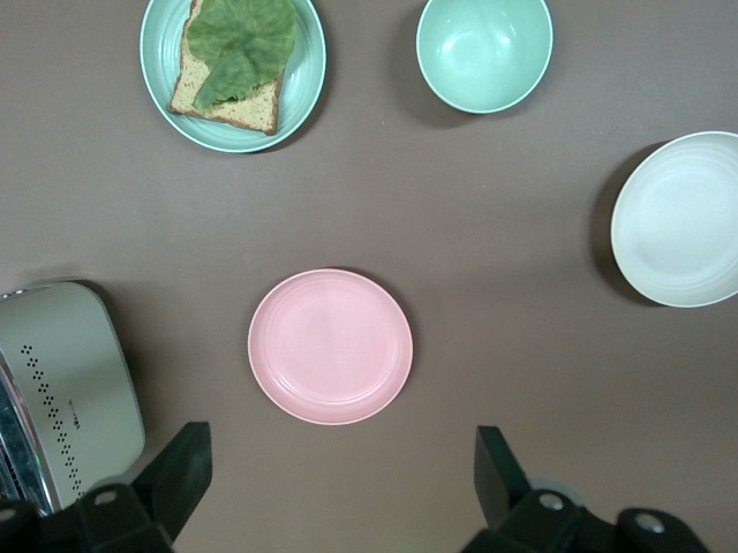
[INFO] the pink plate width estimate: 20 centimetres
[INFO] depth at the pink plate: 55 centimetres
